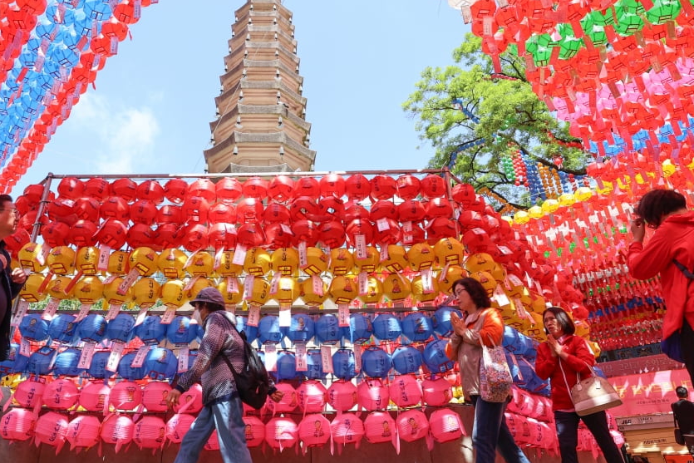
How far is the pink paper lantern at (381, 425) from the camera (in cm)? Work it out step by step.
Endpoints: (363, 427), (395, 427)
Actual span ≈ 24.8 cm
Span in pixels = 395 − 363 = 32 px
Focal length ≈ 600 px
Distance = focal length × actual span ÷ span in pixels = 600 × 24.8 ÷ 32 = 465.0 cm
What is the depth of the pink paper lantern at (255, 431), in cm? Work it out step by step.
Endpoints: (253, 415), (256, 446)
Actual span ≈ 24.7 cm
Span in pixels = √((256 − 253)² + (446 − 415)²) = 31 px
Distance = focal length × actual span ÷ span in pixels = 600 × 24.7 ÷ 31 = 478.1 cm
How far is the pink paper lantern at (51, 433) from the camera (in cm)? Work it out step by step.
Endpoints: (57, 412), (47, 445)
Actual span ≈ 27.0 cm
Span in pixels = √((57 − 47)² + (445 − 412)²) = 34 px
Distance = focal length × actual span ÷ span in pixels = 600 × 27.0 ÷ 34 = 476.5 cm
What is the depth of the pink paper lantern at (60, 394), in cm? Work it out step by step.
Endpoints: (43, 394), (79, 394)
Actual span ≈ 29.1 cm
Span in pixels = 79 − 43 = 36 px
Distance = focal length × actual span ÷ span in pixels = 600 × 29.1 ÷ 36 = 485.0 cm
